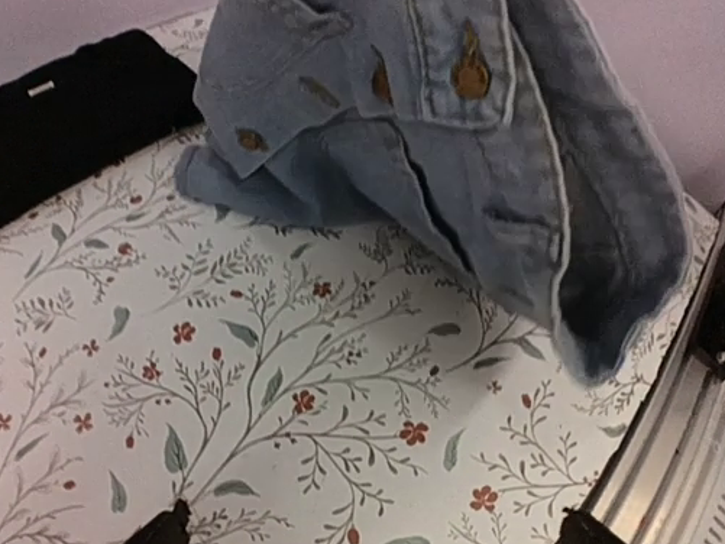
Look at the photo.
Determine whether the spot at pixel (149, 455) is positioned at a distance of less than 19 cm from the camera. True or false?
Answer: False.
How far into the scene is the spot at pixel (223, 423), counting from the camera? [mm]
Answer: Around 290 mm.
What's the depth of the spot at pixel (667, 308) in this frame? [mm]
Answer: Around 403 mm.
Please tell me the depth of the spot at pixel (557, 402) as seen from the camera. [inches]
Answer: Around 13.0 in.
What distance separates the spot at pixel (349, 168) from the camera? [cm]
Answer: Around 31.4 cm.
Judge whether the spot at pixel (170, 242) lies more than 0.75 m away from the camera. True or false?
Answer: False.
